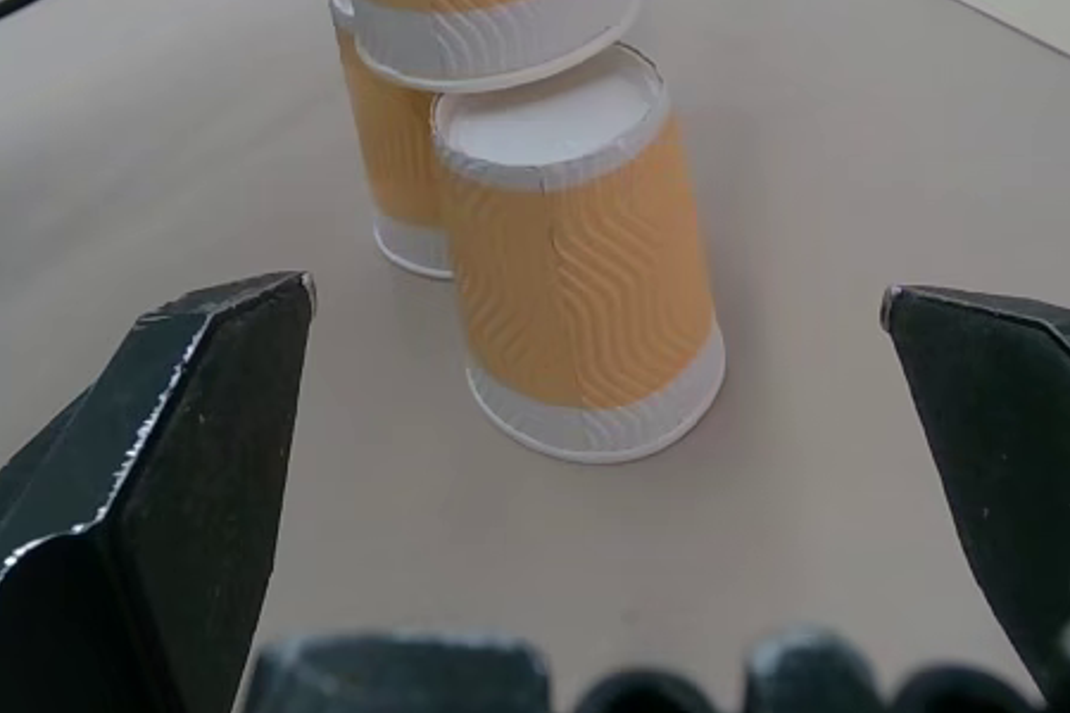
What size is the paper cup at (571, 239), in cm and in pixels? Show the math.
Actual size ~ 9.2 cm
Edges: (540, 83), (616, 458)
Size in pixels = sqrt((616 - 540)**2 + (458 - 83)**2) = 383 px
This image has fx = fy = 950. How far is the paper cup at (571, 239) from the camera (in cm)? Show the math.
Distance from the camera = focal length * actual size / size in pixels = 950 * 9.2 / 383 = 22.8 cm
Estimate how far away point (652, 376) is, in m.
0.218
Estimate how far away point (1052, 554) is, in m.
0.074
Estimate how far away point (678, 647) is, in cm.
19.4
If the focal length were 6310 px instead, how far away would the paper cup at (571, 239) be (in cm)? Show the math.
Distance from the camera = focal length * actual size / size in pixels = 6310 * 9.2 / 383 = 151.6 cm
